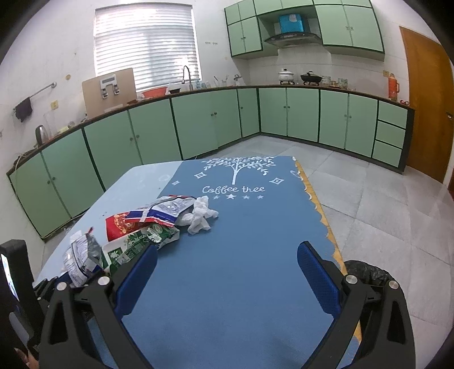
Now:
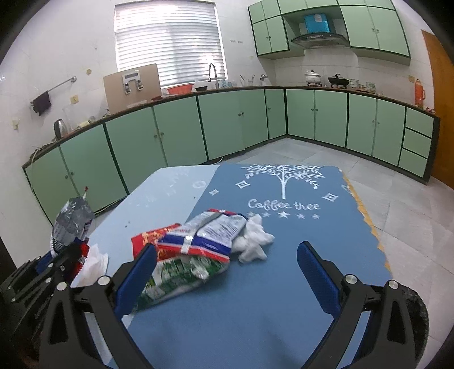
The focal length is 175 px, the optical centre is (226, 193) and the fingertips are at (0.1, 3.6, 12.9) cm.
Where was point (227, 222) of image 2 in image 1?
[178, 202]
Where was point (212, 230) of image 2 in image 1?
[164, 205]
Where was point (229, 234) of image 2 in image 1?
[178, 209]
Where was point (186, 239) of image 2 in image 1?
[144, 213]
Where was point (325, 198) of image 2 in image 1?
[271, 182]
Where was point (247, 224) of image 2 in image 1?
[194, 202]
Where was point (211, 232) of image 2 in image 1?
[163, 207]
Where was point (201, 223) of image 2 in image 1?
[157, 202]
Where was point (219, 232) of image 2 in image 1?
[169, 207]
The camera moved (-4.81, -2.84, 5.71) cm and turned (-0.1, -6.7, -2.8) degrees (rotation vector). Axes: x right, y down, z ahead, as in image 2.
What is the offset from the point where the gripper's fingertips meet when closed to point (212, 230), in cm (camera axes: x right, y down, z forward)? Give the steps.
In image 1: (164, 205)
Lens distortion: small
Without the rotation = (164, 205) rotated by (0.1, 6.7, 2.8) degrees = (186, 202)
Disparity in y = 202 - 230 = -28 px
Pixels from centre = 202 - 193 = 9 px
Depth = (focal length × move down - pixels from centre × move ahead) / disparity = (175 × (-2.84) - 9 × 5.71) / (-28) = (-497 - 51.39) / (-28) = -548.39 / (-28) = 19.6 cm
Right of the camera = (x - centre x) × depth / focal length = (212 - 226) × 19.6 / 175 = -1.6 cm
Down from the camera = (y - centre y) × depth / focal length = (230 - 193) × 19.6 / 175 = 4.1 cm
From the fingertips = (right, down, depth) - fingertips = (-1.6, 4.1, 19.6) - (0.1, 3.6, 12.9) = (-1.7, 0.5, 6.7) cm
Between the fingers? no
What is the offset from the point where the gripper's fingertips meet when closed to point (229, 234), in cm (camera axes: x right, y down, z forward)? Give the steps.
In image 1: (178, 209)
Lens distortion: too large to triangulate
Depth by eye ≈ 20.8 cm
Right of the camera = (x - centre x) × depth / focal length = (229 - 226) × 20.8 / 175 = 0.4 cm
Down from the camera = (y - centre y) × depth / focal length = (234 - 193) × 20.8 / 175 = 4.9 cm
From the fingertips = (right, down, depth) - fingertips = (0.4, 4.9, 20.8) - (0.1, 3.6, 12.9) = (0.3, 1.3, 7.9) cm
Between the fingers? no
